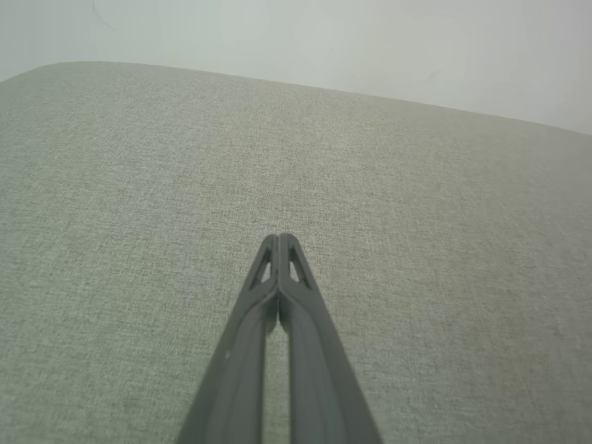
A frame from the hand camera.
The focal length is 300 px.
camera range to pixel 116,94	0.28 meters
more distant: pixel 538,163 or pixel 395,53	Pixel 395,53
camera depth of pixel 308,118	0.29 meters
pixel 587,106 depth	0.58 meters
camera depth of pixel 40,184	0.18 meters
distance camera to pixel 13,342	0.12 meters
